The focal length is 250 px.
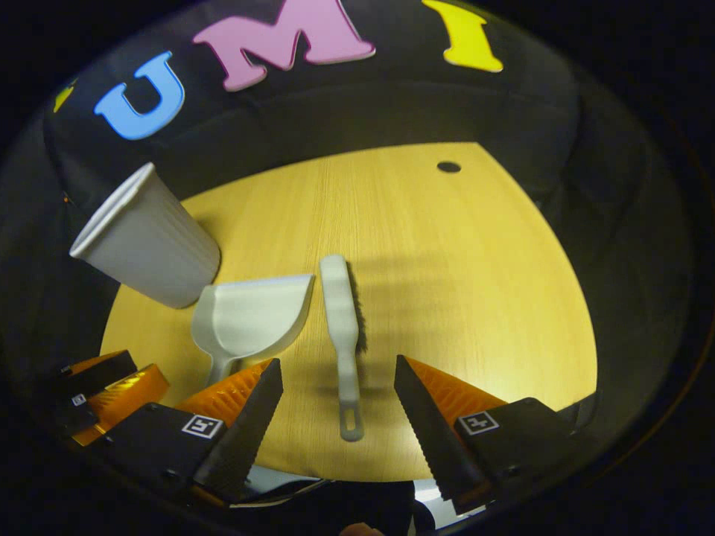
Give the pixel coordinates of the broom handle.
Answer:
(349, 402)

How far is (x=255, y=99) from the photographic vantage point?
271 mm

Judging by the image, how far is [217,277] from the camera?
12.92 inches

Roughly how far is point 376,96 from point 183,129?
1.180 feet

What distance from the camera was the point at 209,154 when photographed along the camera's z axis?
362 mm

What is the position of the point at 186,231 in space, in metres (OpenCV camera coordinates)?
(-0.235, -0.061, 0.265)

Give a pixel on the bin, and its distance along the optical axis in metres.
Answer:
[147, 241], 0.203 metres

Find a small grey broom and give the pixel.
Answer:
(341, 320)

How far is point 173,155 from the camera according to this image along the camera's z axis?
333mm

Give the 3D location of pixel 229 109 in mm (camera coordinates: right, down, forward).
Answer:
(-207, -314, 274)

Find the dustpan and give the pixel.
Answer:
(252, 316)

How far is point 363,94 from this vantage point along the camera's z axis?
0.299m

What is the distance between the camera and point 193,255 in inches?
11.04

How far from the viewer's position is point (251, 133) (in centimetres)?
34.4

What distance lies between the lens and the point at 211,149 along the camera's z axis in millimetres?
350
